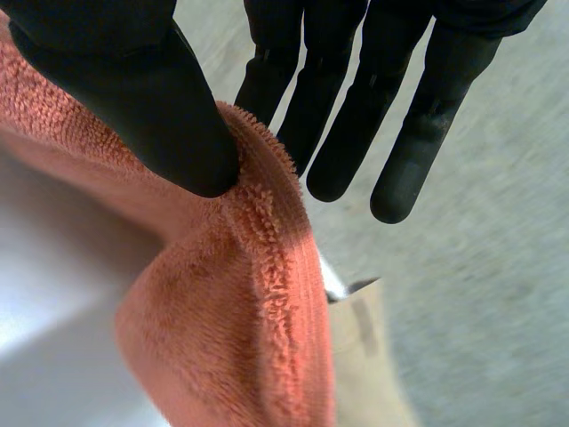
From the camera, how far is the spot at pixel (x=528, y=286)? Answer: Maybe 60.7 cm.
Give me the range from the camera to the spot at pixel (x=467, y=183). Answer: Roughly 60.0 cm.
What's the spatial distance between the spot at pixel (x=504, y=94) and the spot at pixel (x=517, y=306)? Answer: I get 36.9 cm.
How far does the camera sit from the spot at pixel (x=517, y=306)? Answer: Roughly 62.1 cm from the viewpoint.
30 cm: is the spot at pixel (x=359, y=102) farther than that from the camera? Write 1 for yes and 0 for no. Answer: 0
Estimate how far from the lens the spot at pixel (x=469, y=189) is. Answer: Its depth is about 60.1 cm.
